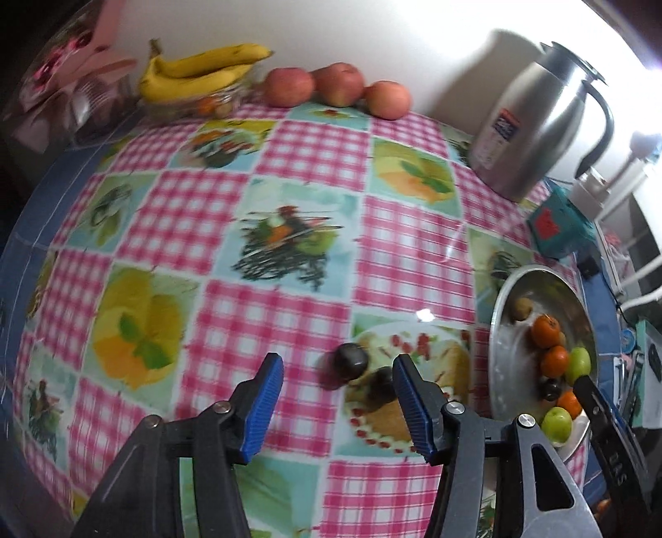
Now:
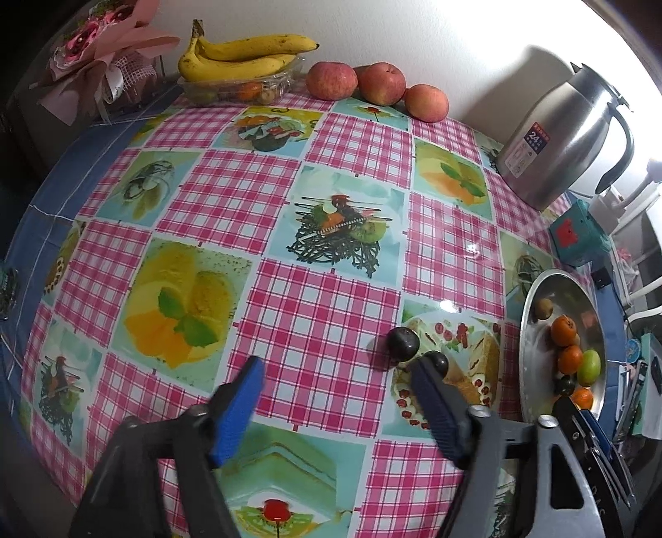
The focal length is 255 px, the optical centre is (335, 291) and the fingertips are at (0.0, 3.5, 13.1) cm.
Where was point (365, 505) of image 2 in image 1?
[324, 524]
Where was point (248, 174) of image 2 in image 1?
[199, 193]
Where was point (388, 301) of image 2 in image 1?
[337, 315]
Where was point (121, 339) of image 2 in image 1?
[91, 363]
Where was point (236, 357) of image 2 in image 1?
[188, 379]
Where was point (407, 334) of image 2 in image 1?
[354, 350]
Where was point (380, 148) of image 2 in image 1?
[334, 152]
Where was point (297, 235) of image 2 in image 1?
[243, 252]
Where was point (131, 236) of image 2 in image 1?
[96, 263]
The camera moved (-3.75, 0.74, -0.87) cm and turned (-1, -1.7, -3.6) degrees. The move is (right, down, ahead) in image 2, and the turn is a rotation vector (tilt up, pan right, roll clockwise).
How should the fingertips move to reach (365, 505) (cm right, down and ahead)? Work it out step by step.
In image 1: (324, 524)
Lens distortion: too large to triangulate
Estimated depth ≈ 14.0 cm
Right of the camera ≈ 2.3 cm
Down from the camera ≈ 16.0 cm
From the fingertips = (right, down, depth) - fingertips = (2.3, 16.0, 14.0) - (0.0, 3.5, 13.1) = (2.3, 12.5, 0.9) cm
If I closed now, would that point be between the fingertips? no
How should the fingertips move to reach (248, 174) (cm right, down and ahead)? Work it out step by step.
In image 1: (199, 193)
Lens distortion: too large to triangulate
Estimated depth ≈ 23.4 cm
Right of the camera ≈ -9.1 cm
Down from the camera ≈ -12.2 cm
From the fingertips = (right, down, depth) - fingertips = (-9.1, -12.2, 23.4) - (0.0, 3.5, 13.1) = (-9.1, -15.7, 10.3) cm
If I closed now, would that point be between the fingertips? no
